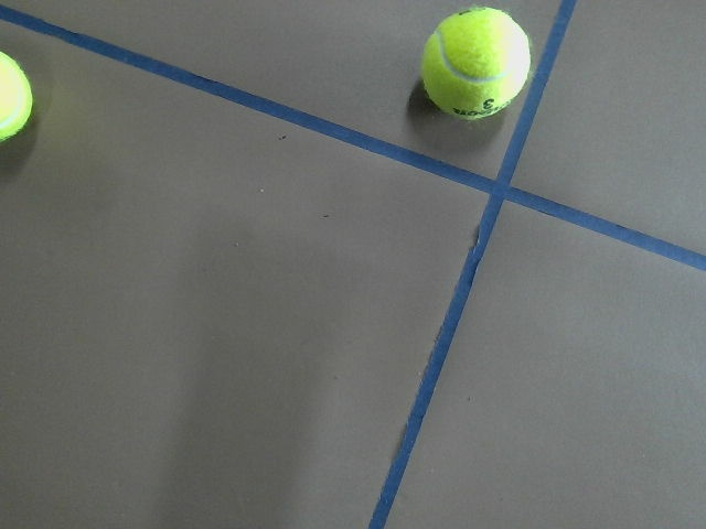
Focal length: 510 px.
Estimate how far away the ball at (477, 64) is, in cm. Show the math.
Real span ~ 6.5 cm
Edge pixels: (438, 25), (511, 99)
Span in the image = sqrt((511 - 438)**2 + (99 - 25)**2) = 104 px
Depth = focal length * real span / span in the image = 510 * 6.5 / 104 = 31.9 cm
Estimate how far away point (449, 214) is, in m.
0.363
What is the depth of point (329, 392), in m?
0.360
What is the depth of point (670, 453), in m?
0.353
